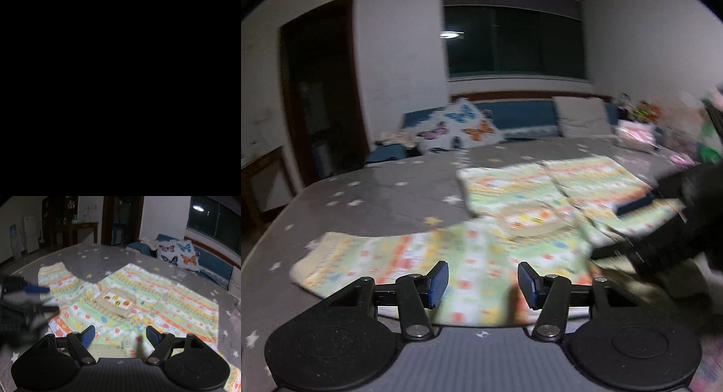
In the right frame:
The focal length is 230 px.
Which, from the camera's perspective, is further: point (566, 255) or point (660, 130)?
point (660, 130)

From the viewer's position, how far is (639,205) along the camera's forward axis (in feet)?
0.661

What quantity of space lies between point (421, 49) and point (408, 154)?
1023 millimetres

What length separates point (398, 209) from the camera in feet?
1.103

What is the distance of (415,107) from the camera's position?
1766mm

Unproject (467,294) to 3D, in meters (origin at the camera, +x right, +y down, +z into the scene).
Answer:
(-0.014, 0.070, 0.182)

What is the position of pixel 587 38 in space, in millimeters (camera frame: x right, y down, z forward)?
(1477, -2450, 2202)

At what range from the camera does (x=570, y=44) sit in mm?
2293

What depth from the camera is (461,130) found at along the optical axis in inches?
59.58

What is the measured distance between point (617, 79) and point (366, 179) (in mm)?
2929

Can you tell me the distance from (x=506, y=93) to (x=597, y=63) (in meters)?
1.542

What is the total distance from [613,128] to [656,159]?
197.1 cm

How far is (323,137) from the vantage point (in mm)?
2558

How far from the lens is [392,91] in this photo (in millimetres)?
1637

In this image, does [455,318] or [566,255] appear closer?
[455,318]

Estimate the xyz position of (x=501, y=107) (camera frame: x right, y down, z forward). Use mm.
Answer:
(157, -910, 1797)

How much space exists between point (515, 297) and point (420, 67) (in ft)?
6.656

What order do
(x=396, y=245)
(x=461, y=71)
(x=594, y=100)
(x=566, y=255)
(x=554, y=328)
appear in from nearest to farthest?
(x=554, y=328)
(x=566, y=255)
(x=396, y=245)
(x=594, y=100)
(x=461, y=71)

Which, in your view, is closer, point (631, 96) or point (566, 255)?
point (566, 255)

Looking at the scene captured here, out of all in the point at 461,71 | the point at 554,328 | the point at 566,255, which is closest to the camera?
the point at 554,328

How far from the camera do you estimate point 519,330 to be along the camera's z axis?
6.1cm

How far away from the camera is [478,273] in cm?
20.4

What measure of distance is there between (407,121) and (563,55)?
2.323 meters
